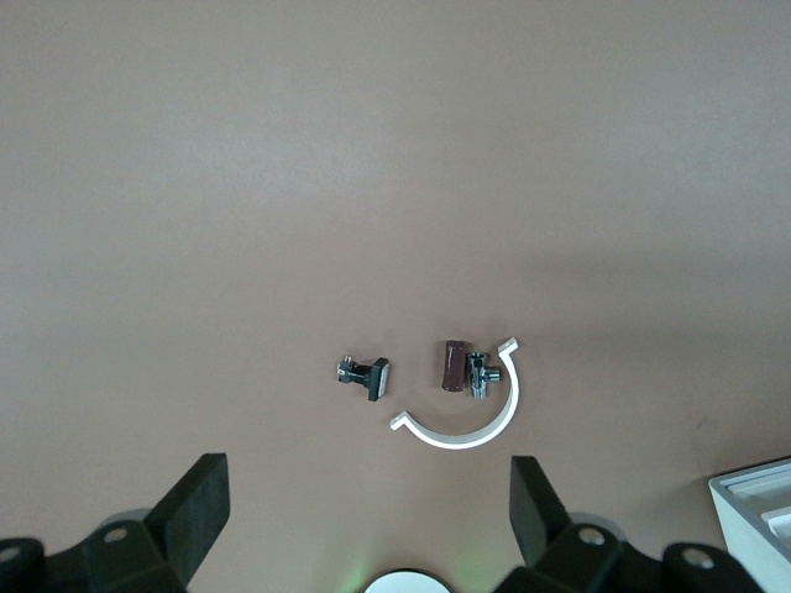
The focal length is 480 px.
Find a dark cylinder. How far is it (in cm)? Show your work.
Pixel: (454, 373)
Opposite edges: (452, 391), (457, 341)
Size in the image = √((457 − 452)² + (391 − 341)²) = 50 px
Actual size ≈ 6.5 cm
Distance = focal length × actual size / size in the image = 480 × 6.5 / 50 = 62.4 cm
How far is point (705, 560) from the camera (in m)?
0.09
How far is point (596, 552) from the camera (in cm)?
9.9
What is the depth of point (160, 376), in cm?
67.1
